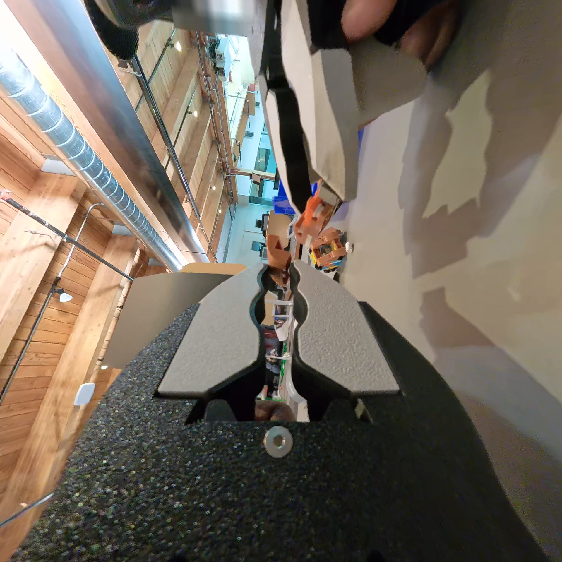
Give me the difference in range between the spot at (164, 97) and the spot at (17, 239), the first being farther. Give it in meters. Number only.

2.35

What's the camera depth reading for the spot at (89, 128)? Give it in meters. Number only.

2.32

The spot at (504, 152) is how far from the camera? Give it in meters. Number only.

0.10

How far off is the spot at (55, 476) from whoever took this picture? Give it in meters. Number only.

2.79

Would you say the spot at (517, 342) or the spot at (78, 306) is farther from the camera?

spot at (78, 306)

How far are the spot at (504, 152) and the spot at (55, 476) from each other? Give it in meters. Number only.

4.52

